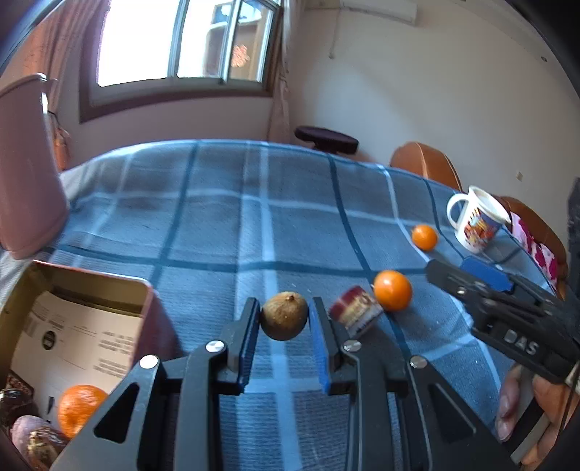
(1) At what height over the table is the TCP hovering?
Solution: 3.3 centimeters
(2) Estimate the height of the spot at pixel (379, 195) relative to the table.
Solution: 2.3 centimeters
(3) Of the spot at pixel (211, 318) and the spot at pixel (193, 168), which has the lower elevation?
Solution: the spot at pixel (211, 318)
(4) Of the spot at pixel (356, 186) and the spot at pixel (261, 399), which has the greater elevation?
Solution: the spot at pixel (356, 186)
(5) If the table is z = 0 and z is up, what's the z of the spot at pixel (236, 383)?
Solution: 6.5 centimeters
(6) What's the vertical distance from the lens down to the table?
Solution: 14.3 centimeters
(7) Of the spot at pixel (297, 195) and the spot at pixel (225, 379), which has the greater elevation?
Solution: the spot at pixel (225, 379)
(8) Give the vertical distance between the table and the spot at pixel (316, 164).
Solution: 4.5 centimeters
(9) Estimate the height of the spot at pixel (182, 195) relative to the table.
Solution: 1.5 centimeters
